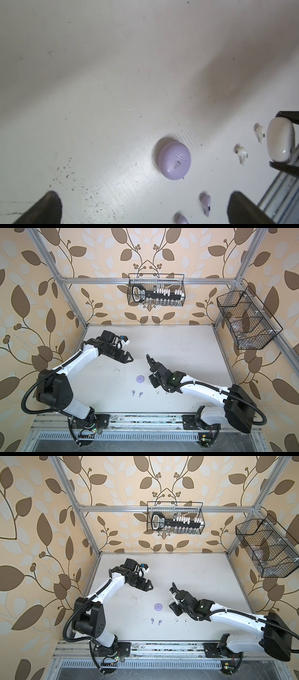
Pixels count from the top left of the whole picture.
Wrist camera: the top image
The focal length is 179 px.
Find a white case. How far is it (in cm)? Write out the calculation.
Pixel: (280, 142)
Opposite edges: (266, 139), (294, 139)
Size in pixels = 294 - 266 = 28 px
Real size ≈ 3.0 cm
Depth = focal length * real size / size in pixels = 179 * 3.0 / 28 = 19.2 cm
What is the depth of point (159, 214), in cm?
25.5
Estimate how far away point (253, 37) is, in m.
0.342
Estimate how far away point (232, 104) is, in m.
0.317
